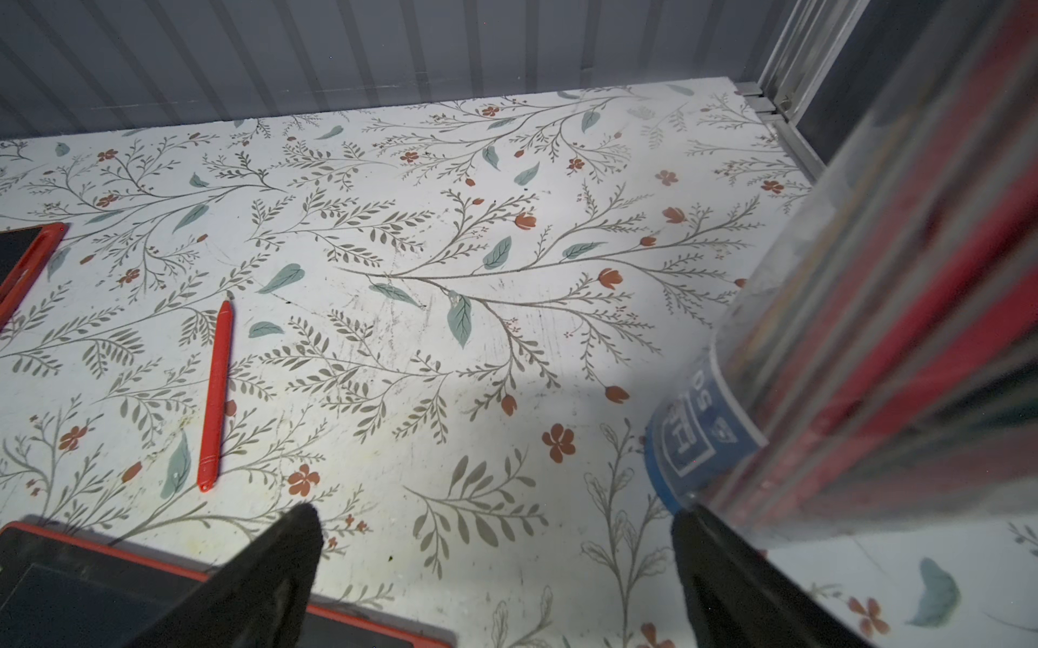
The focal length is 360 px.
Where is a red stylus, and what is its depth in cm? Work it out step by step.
Position in the image: (225, 320)
Endpoints: (206, 490), (226, 300)
Apparent span = sqrt((226 - 206)**2 + (490 - 300)**2) = 191 px
Real span ~ 11.0 cm
Distance = focal length * real span / apparent span = 360 * 11.0 / 191 = 20.7 cm
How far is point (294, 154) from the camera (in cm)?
32.7
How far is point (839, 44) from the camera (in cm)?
32.1
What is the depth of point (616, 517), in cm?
16.3
